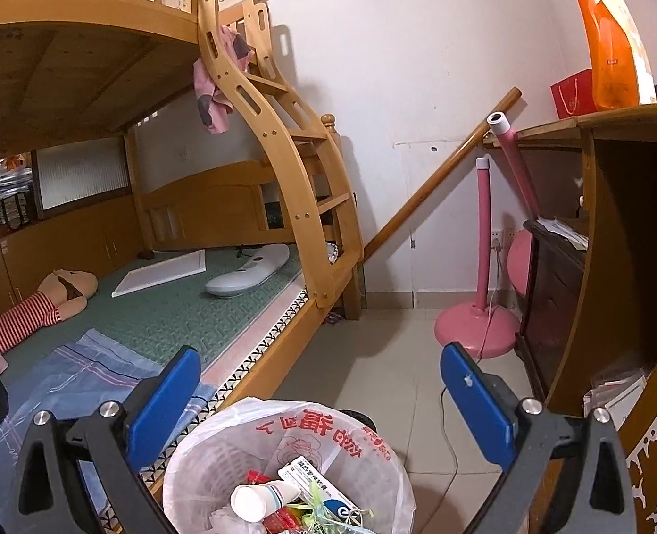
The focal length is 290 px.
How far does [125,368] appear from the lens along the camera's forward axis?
1.808ft

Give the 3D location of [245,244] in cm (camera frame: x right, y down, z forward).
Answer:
(-42.7, -11.8, 146.4)

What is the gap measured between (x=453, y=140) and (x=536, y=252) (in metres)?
0.591

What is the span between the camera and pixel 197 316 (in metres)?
0.803

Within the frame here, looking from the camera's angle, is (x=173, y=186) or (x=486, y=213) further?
(x=173, y=186)

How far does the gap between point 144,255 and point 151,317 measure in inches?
42.56

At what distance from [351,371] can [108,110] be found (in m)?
1.770

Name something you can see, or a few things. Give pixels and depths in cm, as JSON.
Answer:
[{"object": "pink fan stand", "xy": [483, 321], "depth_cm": 101.7}, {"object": "curved ladder", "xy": [280, 146], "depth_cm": 75.2}, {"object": "printed plastic bag", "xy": [327, 434], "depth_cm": 35.4}, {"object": "paper cup", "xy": [259, 500], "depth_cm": 25.3}]

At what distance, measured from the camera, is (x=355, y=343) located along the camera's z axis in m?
1.190

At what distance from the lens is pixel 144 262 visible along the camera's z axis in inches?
60.31

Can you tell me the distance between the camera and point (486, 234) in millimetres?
946

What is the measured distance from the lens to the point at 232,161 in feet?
4.637

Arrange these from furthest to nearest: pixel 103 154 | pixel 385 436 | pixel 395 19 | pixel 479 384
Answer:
pixel 103 154 → pixel 395 19 → pixel 385 436 → pixel 479 384

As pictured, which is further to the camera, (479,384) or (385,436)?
(385,436)

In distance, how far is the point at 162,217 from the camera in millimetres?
1649

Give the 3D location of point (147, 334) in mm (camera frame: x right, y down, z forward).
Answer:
(-526, 198, 716)

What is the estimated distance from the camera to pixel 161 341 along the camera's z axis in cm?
67.6

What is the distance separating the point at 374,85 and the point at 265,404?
4.090 ft
